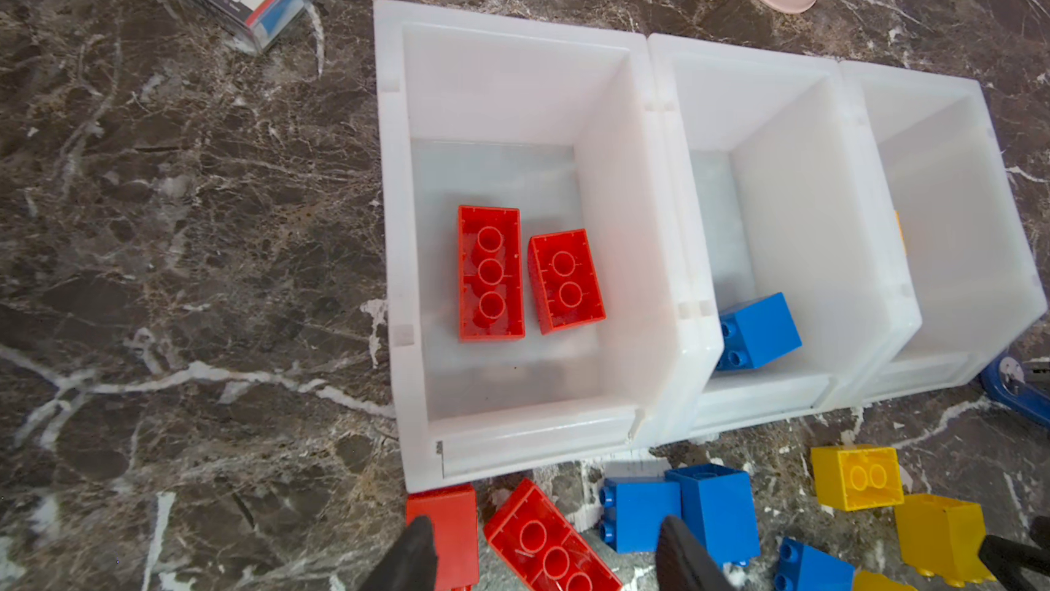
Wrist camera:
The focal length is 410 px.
> Which way would a fan aimed from the small red lego @ (x=487, y=225) at the blue lego @ (x=761, y=336) push the air, right or left as seen by the camera?
[A] right
[B] left
A
> For an arm entering from the right edge of the camera's view, which of the small red lego @ (x=487, y=225) or the blue lego @ (x=761, y=336) is first in line?
[A] the blue lego
[B] the small red lego
A
